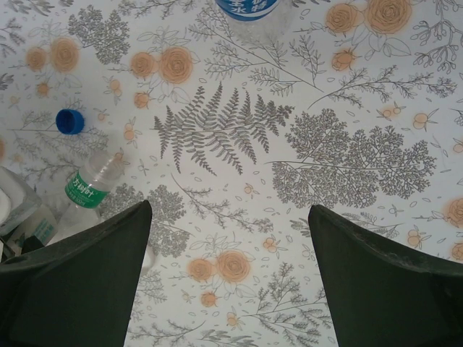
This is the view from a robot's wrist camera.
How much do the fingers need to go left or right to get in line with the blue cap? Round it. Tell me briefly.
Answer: It's 8 inches to the left.
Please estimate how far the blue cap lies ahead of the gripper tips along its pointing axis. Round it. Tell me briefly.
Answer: Roughly 8 inches ahead of the tips.
